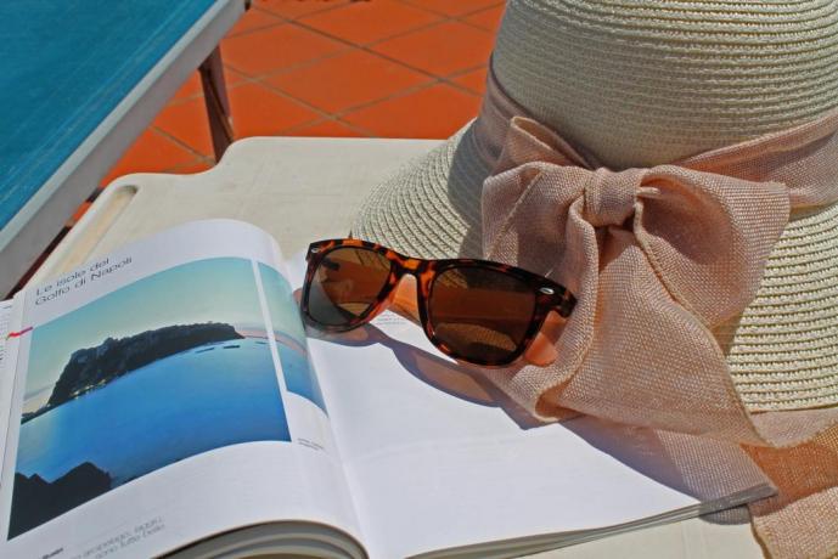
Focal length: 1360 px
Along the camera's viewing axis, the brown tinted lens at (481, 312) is 0.701 m out.
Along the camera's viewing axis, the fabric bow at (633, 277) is 0.651 m out.
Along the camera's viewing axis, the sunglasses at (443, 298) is 0.709 m out.
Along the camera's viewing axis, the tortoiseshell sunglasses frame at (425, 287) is 0.712 m out.
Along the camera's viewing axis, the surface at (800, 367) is 0.665 m out.
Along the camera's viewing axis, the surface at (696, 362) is 0.630 m out.
